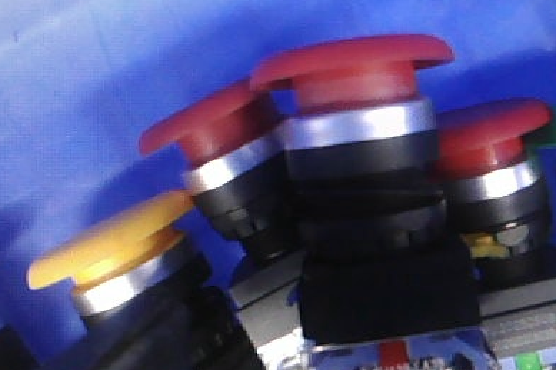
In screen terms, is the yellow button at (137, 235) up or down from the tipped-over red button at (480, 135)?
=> down
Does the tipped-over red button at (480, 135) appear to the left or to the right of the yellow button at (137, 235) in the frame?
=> right
